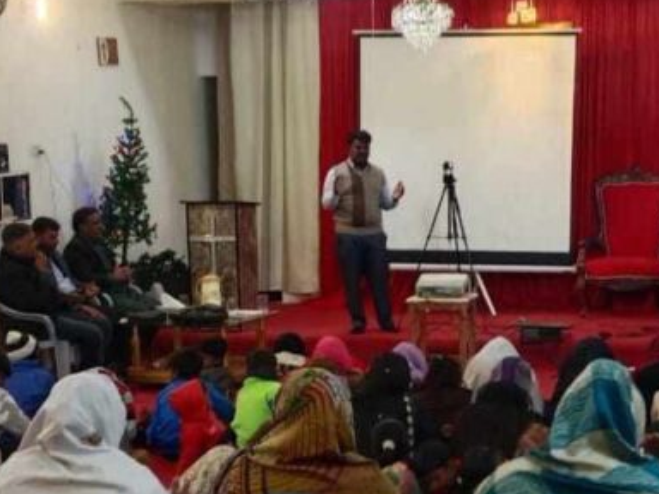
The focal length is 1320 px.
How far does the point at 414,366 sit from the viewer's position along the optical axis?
5.95 metres

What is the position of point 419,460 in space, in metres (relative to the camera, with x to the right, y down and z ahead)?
(0.27, 0.63, 3.87)

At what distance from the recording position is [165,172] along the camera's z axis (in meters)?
10.6

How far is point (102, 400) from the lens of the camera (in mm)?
3350

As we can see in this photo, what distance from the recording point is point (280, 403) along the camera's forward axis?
10.2ft

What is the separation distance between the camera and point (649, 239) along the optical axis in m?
9.57

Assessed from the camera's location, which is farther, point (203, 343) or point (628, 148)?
point (628, 148)

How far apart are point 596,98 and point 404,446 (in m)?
6.02

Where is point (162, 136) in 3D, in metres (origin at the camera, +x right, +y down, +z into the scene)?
(-1.34, -0.89, 10.63)

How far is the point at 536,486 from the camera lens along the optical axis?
2.68 meters

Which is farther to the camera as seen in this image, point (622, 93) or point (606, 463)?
point (622, 93)

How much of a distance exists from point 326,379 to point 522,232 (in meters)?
6.93

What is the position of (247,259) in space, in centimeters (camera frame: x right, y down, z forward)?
(-60, 10, 969)

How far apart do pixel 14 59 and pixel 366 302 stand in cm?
327

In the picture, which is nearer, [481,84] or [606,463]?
[606,463]

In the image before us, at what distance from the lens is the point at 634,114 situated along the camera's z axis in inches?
387

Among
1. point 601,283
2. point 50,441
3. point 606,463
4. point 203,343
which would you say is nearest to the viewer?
point 606,463

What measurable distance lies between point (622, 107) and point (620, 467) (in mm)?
7489

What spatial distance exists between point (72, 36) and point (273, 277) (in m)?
2.72

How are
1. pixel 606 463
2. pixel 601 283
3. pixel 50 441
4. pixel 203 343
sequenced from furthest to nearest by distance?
1. pixel 601 283
2. pixel 203 343
3. pixel 50 441
4. pixel 606 463

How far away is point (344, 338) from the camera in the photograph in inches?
343

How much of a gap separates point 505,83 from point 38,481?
23.6 ft

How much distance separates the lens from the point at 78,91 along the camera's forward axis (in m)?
9.40
